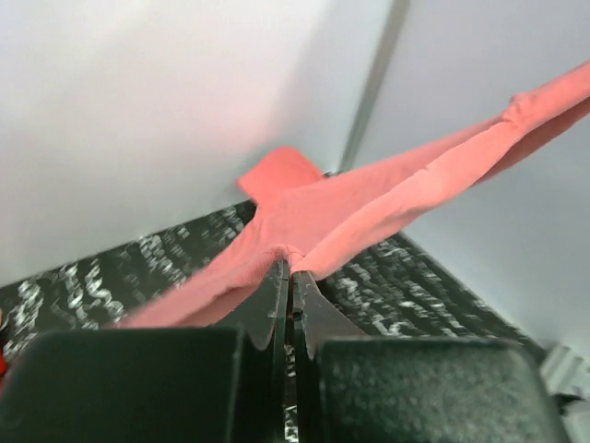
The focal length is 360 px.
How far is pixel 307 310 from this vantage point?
0.304 ft

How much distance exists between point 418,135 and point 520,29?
302 mm

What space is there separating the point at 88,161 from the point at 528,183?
0.873 meters

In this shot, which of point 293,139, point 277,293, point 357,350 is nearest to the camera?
point 357,350

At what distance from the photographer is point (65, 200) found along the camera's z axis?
0.645 metres

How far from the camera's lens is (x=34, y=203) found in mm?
610

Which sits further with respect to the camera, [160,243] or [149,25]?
[160,243]

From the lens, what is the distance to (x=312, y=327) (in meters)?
0.081

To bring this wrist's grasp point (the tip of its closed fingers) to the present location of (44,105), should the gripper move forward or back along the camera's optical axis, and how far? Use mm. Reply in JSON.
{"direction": "forward", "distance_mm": 374}

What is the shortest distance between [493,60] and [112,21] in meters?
0.717

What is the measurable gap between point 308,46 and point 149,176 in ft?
1.424

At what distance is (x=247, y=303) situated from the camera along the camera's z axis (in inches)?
3.83

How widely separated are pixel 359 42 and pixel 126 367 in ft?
3.140

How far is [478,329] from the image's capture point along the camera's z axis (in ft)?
2.701

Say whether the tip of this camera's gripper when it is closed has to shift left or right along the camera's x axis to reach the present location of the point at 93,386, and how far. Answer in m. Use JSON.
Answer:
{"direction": "left", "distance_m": 0.016}

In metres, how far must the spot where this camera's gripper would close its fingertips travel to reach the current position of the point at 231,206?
0.826

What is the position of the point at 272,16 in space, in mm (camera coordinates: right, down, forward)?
(-45, -391, 668)

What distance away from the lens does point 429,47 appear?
0.833 meters

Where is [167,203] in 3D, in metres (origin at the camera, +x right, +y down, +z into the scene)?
(-0.290, -0.048, 0.807)

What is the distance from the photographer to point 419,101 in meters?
0.897

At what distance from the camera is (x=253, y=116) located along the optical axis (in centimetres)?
80.0

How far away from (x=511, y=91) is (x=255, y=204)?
2.094 ft

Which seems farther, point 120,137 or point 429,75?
point 429,75

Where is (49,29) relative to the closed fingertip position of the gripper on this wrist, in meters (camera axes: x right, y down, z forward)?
(-0.325, -0.278, 0.322)

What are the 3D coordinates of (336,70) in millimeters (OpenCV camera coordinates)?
(97, -376, 874)

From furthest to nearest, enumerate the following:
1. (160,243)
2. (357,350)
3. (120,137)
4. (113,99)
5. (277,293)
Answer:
(160,243)
(120,137)
(113,99)
(277,293)
(357,350)

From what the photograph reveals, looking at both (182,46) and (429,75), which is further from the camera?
(429,75)
